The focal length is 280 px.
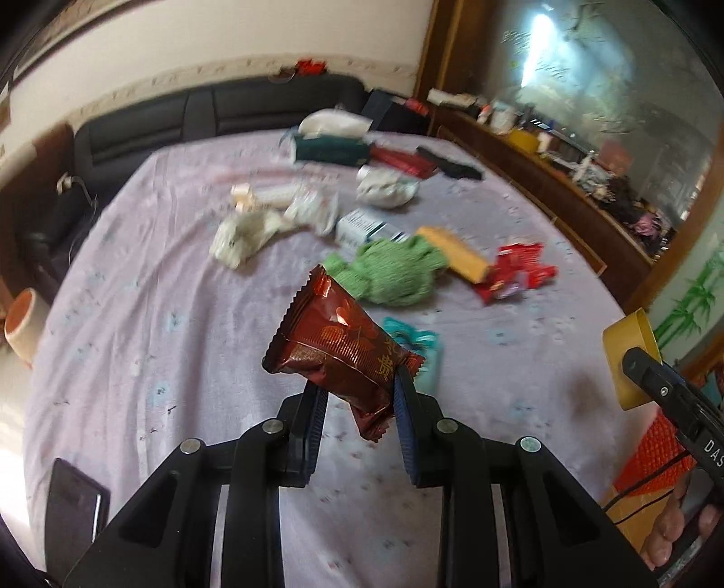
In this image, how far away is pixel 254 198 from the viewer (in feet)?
1.13

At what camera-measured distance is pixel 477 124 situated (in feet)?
2.67

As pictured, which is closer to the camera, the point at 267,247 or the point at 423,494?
the point at 423,494

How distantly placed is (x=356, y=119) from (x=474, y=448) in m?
0.55

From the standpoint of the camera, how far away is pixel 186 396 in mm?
182

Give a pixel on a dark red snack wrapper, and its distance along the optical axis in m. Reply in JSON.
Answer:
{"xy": [337, 345], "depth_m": 0.100}

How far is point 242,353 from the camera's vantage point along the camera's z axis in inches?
8.68

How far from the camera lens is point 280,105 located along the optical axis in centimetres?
112.9

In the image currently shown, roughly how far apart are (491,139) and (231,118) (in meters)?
1.22

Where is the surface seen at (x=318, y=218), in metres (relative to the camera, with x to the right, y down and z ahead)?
(-0.047, -0.093, 0.301)

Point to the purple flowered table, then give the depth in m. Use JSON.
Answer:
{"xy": [171, 325], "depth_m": 0.223}

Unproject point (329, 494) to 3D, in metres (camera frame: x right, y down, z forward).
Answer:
(-0.021, 0.134, 0.158)

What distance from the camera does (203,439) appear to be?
16.5 centimetres

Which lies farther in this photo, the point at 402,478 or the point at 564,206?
the point at 564,206

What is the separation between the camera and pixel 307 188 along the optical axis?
392 millimetres

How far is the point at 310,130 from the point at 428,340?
452 mm

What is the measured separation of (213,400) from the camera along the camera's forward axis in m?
0.19

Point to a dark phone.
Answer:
(73, 511)

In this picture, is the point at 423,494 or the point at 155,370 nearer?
the point at 423,494

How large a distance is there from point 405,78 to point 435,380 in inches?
74.05
